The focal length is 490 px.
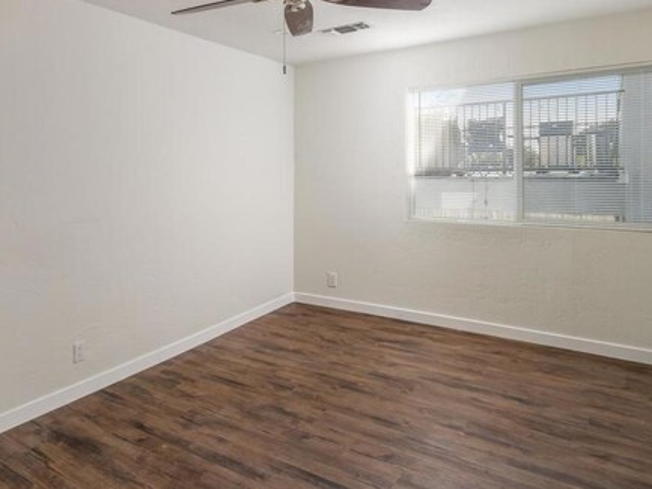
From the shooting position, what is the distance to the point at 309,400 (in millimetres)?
3055

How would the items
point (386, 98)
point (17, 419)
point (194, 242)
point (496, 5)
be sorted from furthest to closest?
point (386, 98), point (194, 242), point (496, 5), point (17, 419)

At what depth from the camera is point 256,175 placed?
457cm

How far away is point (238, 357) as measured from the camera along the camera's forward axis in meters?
3.72

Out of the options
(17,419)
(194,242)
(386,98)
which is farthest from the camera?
(386,98)

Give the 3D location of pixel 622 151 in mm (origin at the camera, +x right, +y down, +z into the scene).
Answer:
(2110, -679, 3747)

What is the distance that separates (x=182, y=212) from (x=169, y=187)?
0.24 metres

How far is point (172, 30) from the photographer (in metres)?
3.48

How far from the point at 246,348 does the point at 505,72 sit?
3010mm

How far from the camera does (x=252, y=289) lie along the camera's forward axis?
15.1 feet

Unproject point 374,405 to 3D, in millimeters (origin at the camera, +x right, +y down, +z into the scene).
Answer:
(276, 955, 3025)

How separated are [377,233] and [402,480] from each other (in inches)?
107

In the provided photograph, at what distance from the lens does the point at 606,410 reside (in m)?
3.06

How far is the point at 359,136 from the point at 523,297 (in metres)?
2.01

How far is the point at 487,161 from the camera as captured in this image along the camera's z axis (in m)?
4.26

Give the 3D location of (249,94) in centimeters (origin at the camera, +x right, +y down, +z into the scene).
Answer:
(-70, -137, 437)

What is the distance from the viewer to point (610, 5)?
340 cm

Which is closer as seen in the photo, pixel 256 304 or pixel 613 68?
pixel 613 68

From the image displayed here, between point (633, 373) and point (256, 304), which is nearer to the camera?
point (633, 373)

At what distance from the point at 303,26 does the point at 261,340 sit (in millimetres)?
2568

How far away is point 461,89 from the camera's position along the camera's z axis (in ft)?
14.1

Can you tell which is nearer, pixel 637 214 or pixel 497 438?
pixel 497 438

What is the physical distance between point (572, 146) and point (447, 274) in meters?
1.39
